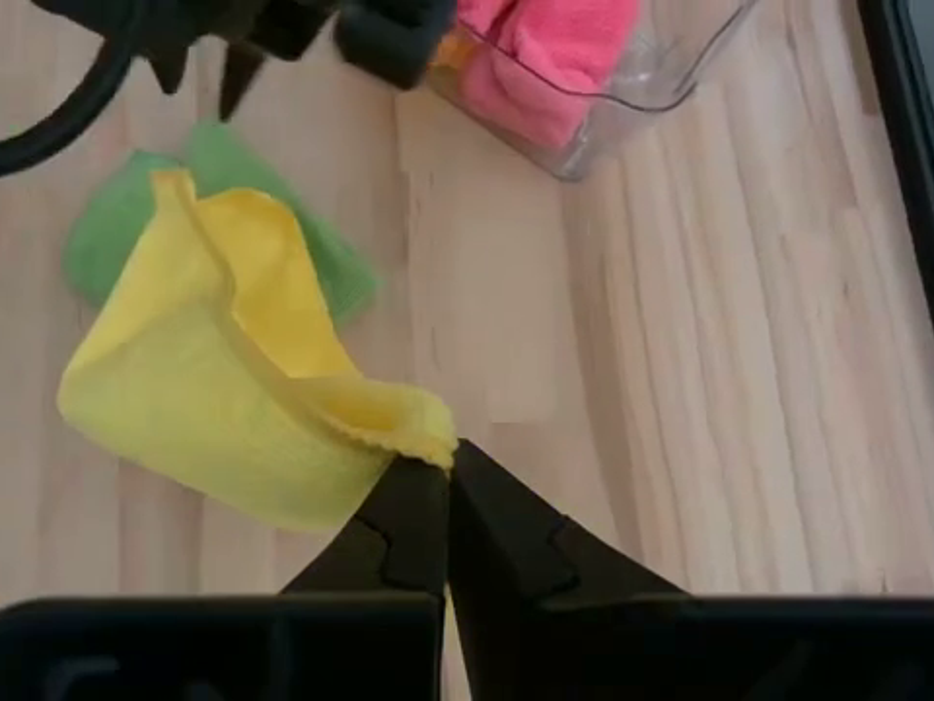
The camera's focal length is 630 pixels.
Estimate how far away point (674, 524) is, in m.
0.409
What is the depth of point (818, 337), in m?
0.447
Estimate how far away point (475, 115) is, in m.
0.454
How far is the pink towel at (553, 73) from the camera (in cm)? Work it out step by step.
Physical size ≈ 10.0 cm
Edges: (464, 73), (610, 73)
Apparent size = 610 − 464 = 146 px
Distance = focal length × physical size / apparent size = 630 × 10.0 / 146 = 43.2 cm
